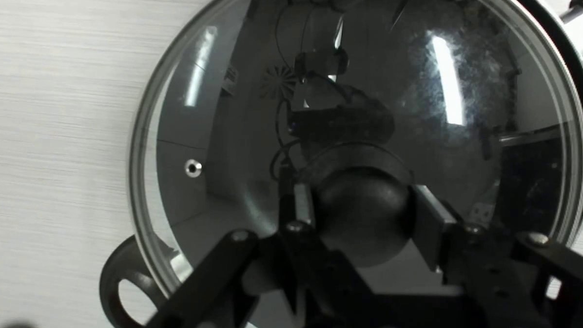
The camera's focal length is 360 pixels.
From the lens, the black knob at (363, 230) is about 6 in away.
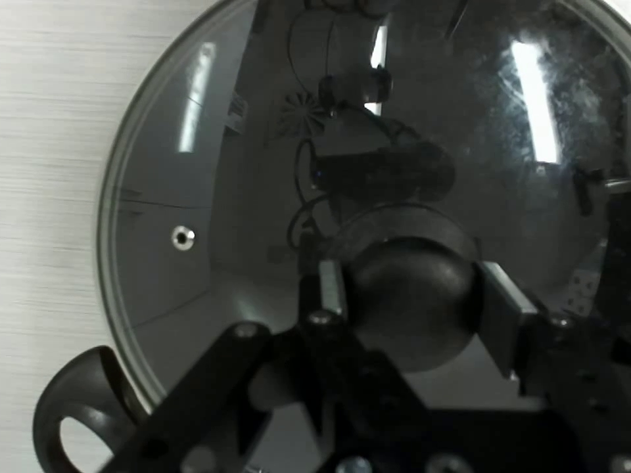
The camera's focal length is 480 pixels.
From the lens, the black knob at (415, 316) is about 6 in away.
